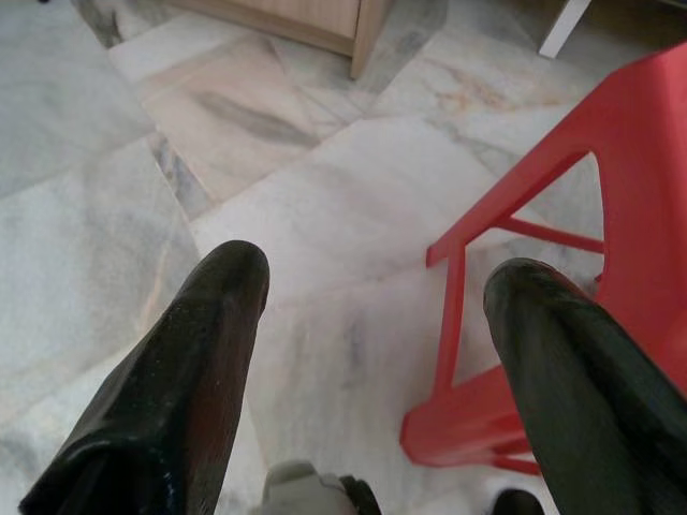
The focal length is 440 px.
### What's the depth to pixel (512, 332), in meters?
0.088 meters

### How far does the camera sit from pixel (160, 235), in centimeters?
66.4 centimeters

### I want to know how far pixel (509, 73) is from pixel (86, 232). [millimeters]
853 millimeters

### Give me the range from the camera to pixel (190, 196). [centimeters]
69.8 centimeters

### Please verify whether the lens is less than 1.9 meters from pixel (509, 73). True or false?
True

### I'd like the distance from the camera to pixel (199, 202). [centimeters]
69.5 centimeters

